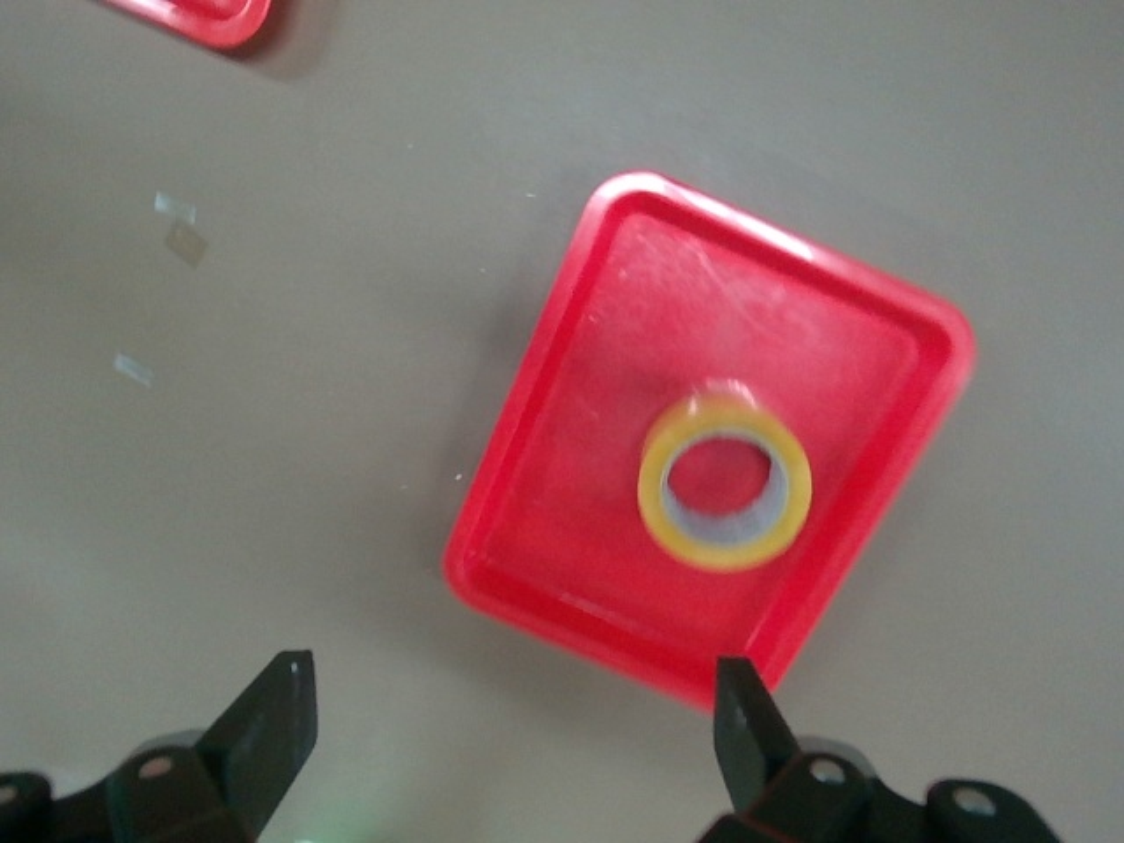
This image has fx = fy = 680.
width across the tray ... 10 inches
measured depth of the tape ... 19 inches
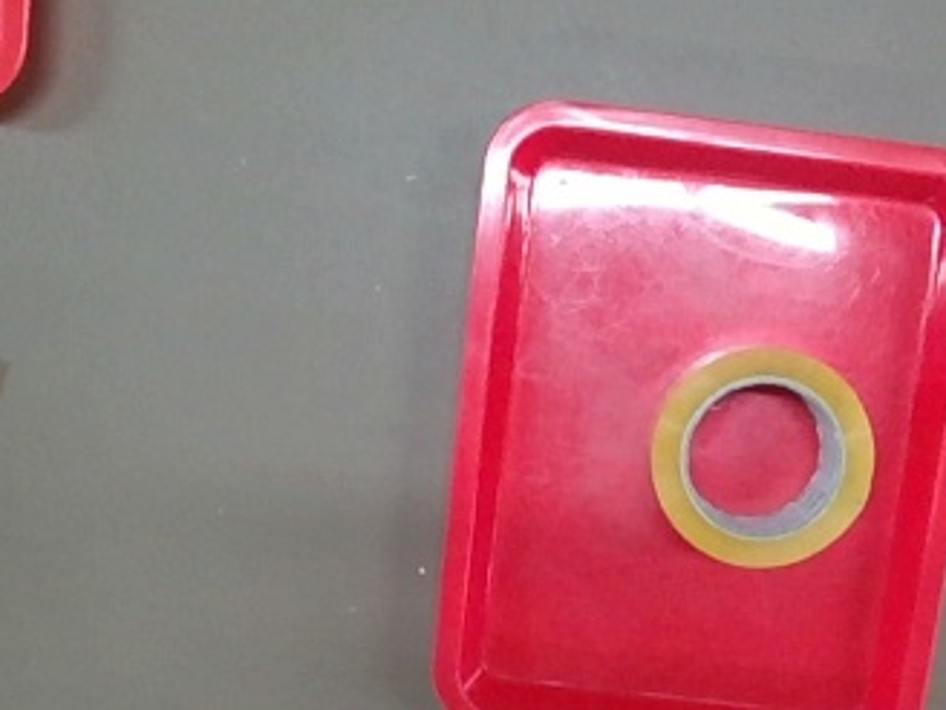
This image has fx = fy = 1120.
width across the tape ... 4 inches
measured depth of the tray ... 24 inches
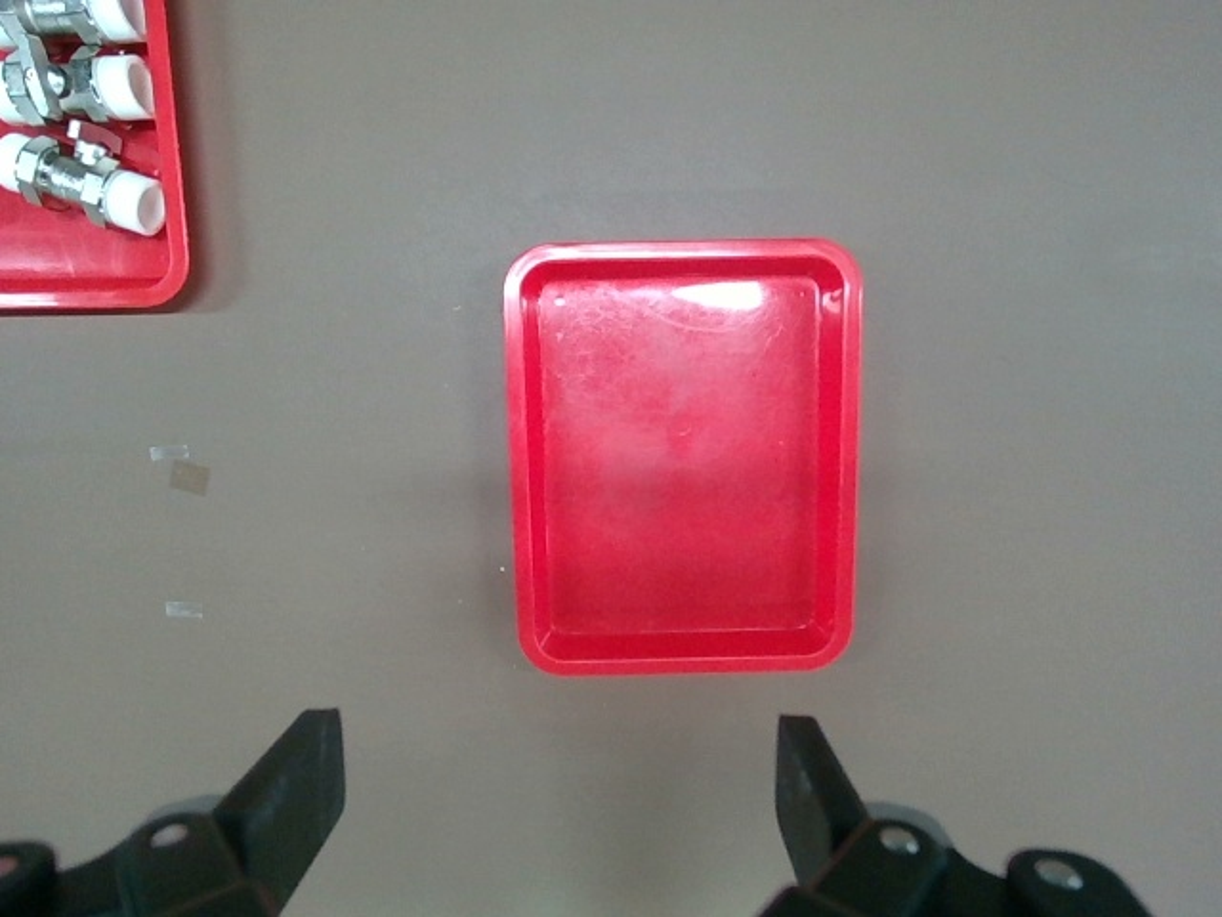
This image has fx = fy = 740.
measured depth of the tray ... 23 inches
